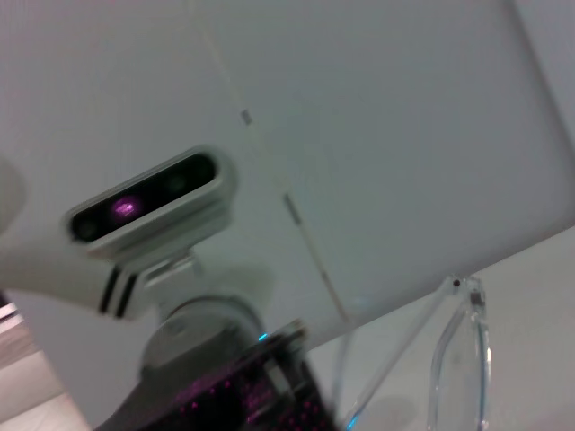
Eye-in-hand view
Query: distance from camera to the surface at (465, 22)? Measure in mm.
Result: The camera sees the surface at (465, 22) at a depth of 678 mm.
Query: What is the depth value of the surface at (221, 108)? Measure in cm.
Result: Measured from the camera, the surface at (221, 108) is 66.3 cm away.
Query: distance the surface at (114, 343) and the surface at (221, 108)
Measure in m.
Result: The distance separating the surface at (114, 343) and the surface at (221, 108) is roughly 0.332 m.
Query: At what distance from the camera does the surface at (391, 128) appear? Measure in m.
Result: Looking through the camera, the surface at (391, 128) is about 0.693 m away.
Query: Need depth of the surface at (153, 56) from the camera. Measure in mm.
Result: The surface at (153, 56) has a depth from the camera of 641 mm.
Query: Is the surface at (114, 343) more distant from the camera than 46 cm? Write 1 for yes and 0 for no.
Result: 1
